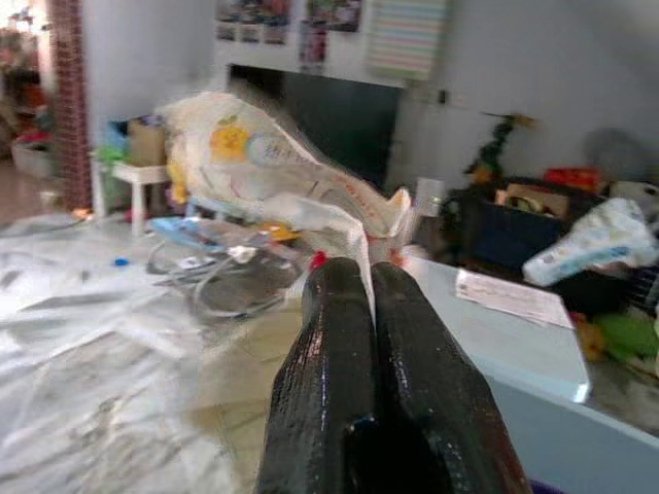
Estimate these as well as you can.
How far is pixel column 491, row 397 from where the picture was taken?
63 millimetres
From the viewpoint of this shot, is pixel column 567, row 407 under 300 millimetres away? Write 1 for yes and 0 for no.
0
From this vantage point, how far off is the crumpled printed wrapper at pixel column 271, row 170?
124 millimetres
